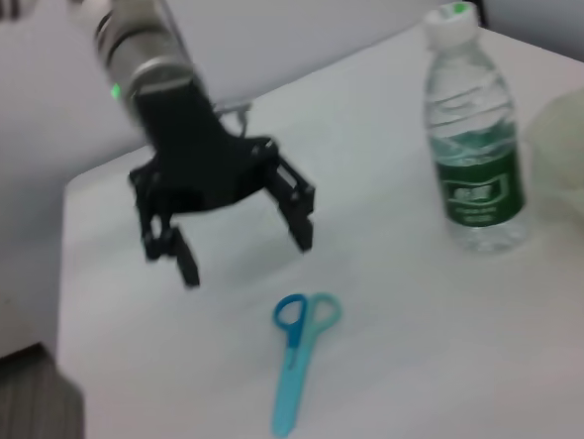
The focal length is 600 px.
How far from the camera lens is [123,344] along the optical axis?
49.9 centimetres

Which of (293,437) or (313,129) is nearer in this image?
(293,437)

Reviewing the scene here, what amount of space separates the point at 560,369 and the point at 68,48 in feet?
2.20

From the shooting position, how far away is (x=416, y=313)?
0.42 m

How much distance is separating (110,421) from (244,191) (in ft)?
0.63

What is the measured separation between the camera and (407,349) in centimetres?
40.0

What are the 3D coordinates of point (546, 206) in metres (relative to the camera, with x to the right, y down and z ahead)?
(0.200, -0.010, 0.472)

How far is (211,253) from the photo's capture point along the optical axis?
0.57 metres

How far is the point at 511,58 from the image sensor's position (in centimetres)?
69.9

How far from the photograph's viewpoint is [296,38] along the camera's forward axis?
2.743 feet

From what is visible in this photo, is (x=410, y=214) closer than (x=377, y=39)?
Yes

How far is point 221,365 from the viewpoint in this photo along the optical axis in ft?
1.45

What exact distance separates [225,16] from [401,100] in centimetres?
26.8

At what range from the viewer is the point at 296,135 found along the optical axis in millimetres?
715

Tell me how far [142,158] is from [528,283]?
54.9cm

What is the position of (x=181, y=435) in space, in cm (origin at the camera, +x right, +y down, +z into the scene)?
(-7.3, 14.4, 40.2)

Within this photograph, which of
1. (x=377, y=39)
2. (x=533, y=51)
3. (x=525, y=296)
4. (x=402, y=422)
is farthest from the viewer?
(x=377, y=39)

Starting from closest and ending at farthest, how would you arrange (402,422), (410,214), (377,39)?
(402,422) → (410,214) → (377,39)

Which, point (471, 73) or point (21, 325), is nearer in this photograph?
point (471, 73)

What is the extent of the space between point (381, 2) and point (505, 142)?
1.671ft

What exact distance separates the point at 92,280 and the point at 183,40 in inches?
14.26

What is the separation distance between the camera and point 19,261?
88.2 centimetres

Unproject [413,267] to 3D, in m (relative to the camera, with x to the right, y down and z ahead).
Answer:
(0.094, 0.037, 0.464)
